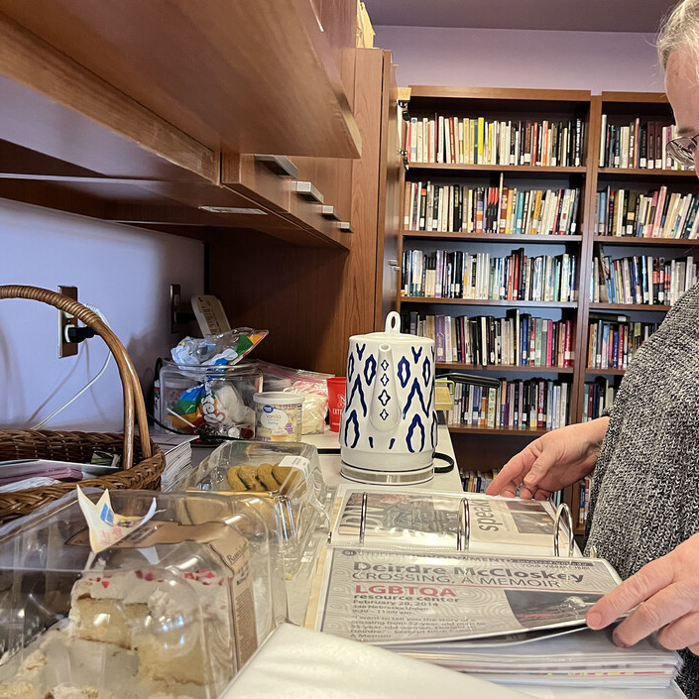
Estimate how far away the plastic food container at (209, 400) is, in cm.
143.1
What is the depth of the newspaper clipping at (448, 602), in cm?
61.5
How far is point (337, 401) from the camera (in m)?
1.600
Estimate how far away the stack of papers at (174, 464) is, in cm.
112.4
